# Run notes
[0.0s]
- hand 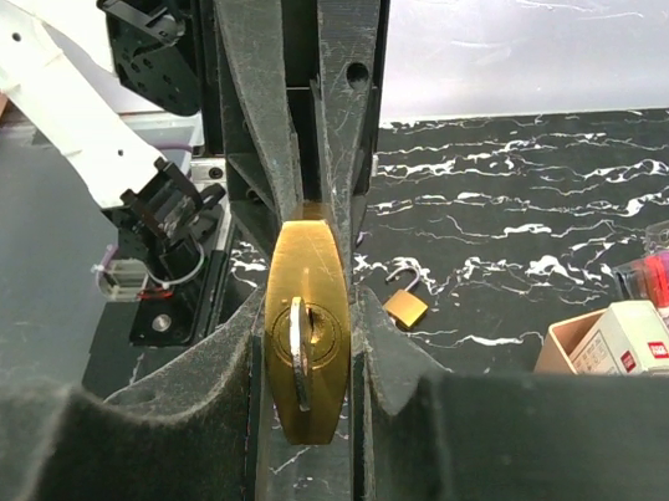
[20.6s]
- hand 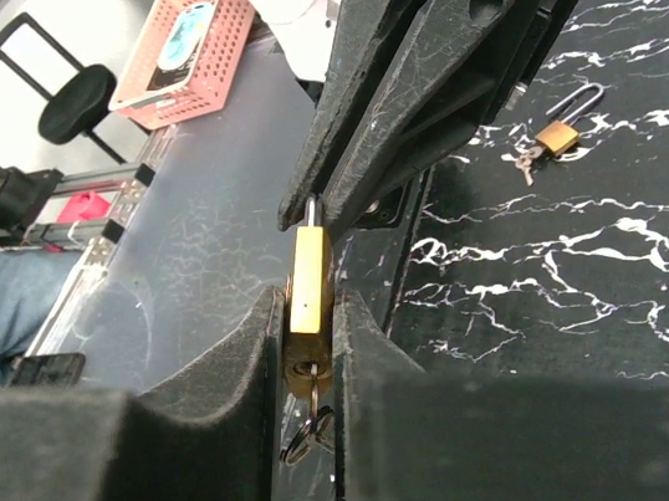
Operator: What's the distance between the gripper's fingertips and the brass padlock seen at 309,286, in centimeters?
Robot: around 2.4 centimetres
